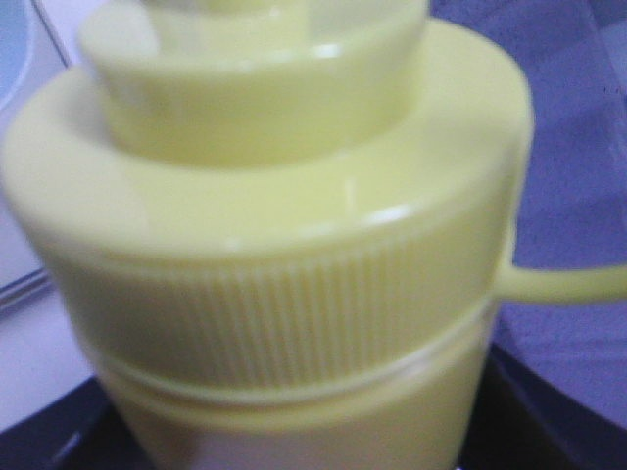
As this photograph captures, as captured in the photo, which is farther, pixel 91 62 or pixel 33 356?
pixel 33 356

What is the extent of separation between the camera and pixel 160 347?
0.200ft

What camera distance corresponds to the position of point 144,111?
0.079 meters

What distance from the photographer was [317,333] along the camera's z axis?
6.4 centimetres

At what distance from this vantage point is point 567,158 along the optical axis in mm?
498

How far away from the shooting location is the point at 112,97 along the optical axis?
8.7cm

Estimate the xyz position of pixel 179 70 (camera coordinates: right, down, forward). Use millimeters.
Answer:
(-21, -24, 78)

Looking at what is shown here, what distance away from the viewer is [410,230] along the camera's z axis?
2.82 inches

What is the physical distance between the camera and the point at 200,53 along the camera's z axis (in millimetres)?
82

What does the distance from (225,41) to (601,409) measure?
46.0 cm

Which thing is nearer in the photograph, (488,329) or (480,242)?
(488,329)

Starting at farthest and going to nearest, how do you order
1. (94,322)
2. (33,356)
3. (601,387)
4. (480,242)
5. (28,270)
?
1. (601,387)
2. (33,356)
3. (28,270)
4. (480,242)
5. (94,322)

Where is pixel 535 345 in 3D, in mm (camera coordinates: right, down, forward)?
(165, 89, 357)

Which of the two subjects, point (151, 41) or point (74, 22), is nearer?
point (151, 41)

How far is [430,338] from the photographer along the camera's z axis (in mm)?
71

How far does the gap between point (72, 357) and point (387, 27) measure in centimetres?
20.8

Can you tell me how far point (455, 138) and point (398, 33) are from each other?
0.044m

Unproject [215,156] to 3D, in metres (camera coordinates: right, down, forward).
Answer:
(-0.014, -0.010, 0.071)

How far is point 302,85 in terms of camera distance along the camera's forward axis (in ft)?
0.259

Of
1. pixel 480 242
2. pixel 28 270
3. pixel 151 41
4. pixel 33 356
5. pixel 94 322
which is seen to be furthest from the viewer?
pixel 33 356

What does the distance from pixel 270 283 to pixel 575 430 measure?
36 mm
